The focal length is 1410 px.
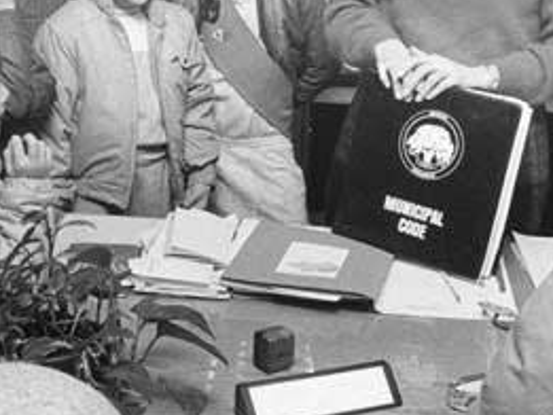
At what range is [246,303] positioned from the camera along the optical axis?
7.68ft

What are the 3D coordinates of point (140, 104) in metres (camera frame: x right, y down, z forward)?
(-0.31, -0.24, 3.21)

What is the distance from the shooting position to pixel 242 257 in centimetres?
244

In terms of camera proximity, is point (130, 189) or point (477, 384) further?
point (130, 189)

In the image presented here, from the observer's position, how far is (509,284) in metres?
2.44

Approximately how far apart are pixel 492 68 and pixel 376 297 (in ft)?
1.55

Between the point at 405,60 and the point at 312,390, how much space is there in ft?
2.29

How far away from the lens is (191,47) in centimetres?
333

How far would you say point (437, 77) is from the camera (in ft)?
7.90

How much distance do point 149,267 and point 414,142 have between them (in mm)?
501

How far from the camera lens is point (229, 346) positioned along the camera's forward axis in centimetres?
216

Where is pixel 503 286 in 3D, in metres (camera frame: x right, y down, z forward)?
(0.38, 0.13, 2.43)

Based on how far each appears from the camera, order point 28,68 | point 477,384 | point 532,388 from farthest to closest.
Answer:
point 28,68
point 477,384
point 532,388

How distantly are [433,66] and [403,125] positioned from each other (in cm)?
11

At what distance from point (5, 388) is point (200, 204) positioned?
2288 mm

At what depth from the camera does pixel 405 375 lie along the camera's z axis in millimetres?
2106

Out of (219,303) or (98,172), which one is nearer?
(219,303)

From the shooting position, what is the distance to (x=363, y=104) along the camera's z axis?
253cm

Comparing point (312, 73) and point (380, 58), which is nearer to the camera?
point (380, 58)

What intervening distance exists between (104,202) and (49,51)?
373 mm

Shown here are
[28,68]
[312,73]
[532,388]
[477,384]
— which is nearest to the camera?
[532,388]

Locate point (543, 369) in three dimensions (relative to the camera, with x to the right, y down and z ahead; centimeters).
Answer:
(28, 17, 156)

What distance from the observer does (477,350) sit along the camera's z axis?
7.22ft
